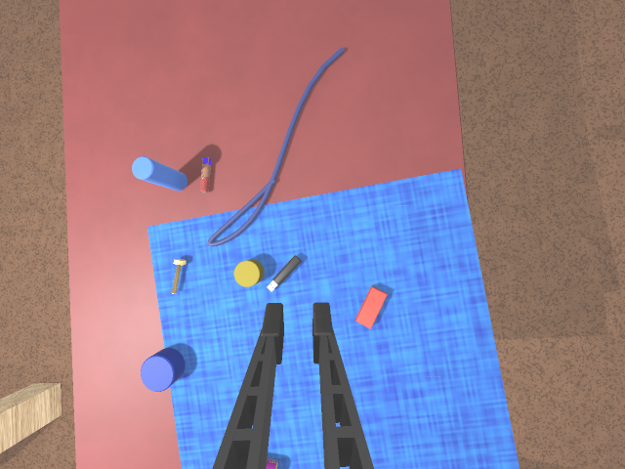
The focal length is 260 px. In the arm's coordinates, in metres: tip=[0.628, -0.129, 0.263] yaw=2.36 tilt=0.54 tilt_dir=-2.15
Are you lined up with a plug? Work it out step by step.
Plug: pixel (284, 273)
Where the gripper would land: (321, 272)
Offset right in the image ≈ -0.045 m
Offset up in the image ≈ -0.001 m
Image right, in the arm's axes = (cos(yaw), sin(yaw)) = (cos(2.36), sin(2.36)) = (-0.710, 0.704)
Image up, in the arm's axes = (-sin(yaw), cos(yaw)) = (-0.704, -0.710)
Move = offset right · image right + offset up · image up = -0.045 · (-0.710, 0.704) + (-0.001) · (-0.704, -0.710) = (0.033, -0.031) m
Target = tip + move = (0.628, -0.129) + (0.033, -0.031) = (0.661, -0.160) m
Distance to move = √(0.033² + (-0.031)²) = 0.045 m
Lined up (within 0.02 m)? 0.045 ≥ 0.02, so no
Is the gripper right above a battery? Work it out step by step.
Battery: pixel (205, 175)
Where the gripper would land: (321, 272)
Offset right in the image ≈ -0.147 m
Offset up in the image ≈ 0.124 m
Image right, in the arm's axes = (cos(yaw), sin(yaw)) = (cos(2.36), sin(2.36)) = (-0.710, 0.704)
Image up, in the arm's axes = (-sin(yaw), cos(yaw)) = (-0.704, -0.710)
Move = offset right · image right + offset up · image up = -0.147 · (-0.710, 0.704) + 0.124 · (-0.704, -0.710) = (0.017, -0.192) m
Target = tip + move = (0.628, -0.129) + (0.017, -0.192) = (0.645, -0.321) m
Distance to move = √(0.017² + (-0.192)²) = 0.193 m
Lined up (within 0.02 m)? 0.193 ≥ 0.02, so no
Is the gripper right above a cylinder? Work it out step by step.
Cylinder: pixel (249, 273)
Where the gripper would land: (321, 272)
Offset right in the image ≈ -0.086 m
Offset up in the image ≈ 0.001 m
Image right, in the arm's axes = (cos(yaw), sin(yaw)) = (cos(2.36), sin(2.36)) = (-0.710, 0.704)
Image up, in the arm's axes = (-sin(yaw), cos(yaw)) = (-0.704, -0.710)
Move = offset right · image right + offset up · image up = -0.086 · (-0.710, 0.704) + 0.001 · (-0.704, -0.710) = (0.060, -0.061) m
Target = tip + move = (0.628, -0.129) + (0.060, -0.061) = (0.688, -0.190) m
Distance to move = √(0.060² + (-0.061)²) = 0.086 m
Lined up (within 0.02 m)? 0.086 ≥ 0.02, so no
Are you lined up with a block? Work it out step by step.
Block: pixel (371, 307)
Where the gripper would land: (321, 272)
Offset right in the image ≈ 0.060 m
Offset up in the image ≈ -0.039 m
Image right, in the arm's axes = (cos(yaw), sin(yaw)) = (cos(2.36), sin(2.36)) = (-0.710, 0.704)
Image up, in the arm's axes = (-sin(yaw), cos(yaw)) = (-0.704, -0.710)
Move = offset right · image right + offset up · image up = 0.060 · (-0.710, 0.704) + (-0.039) · (-0.704, -0.710) = (-0.015, 0.070) m
Target = tip + move = (0.628, -0.129) + (-0.015, 0.070) = (0.613, -0.059) m
Distance to move = √((-0.015)² + 0.070²) = 0.072 m
Lined up (within 0.02 m)? 0.072 ≥ 0.02, so no
